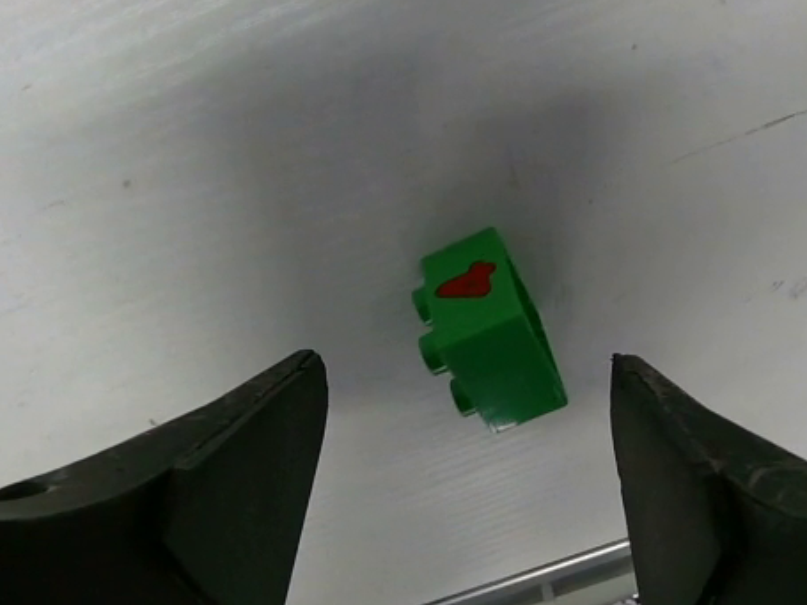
- left/right shift for the small green lego: 0.5 centimetres right
- depth to the small green lego: 13.9 centimetres
